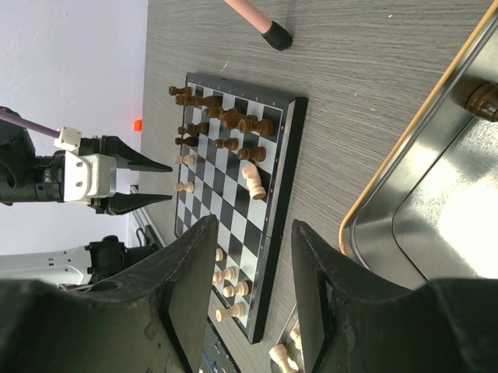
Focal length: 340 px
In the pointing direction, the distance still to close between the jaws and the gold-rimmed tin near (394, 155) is 4.0 cm.
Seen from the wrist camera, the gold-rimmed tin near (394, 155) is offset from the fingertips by 7.2 cm to the right.
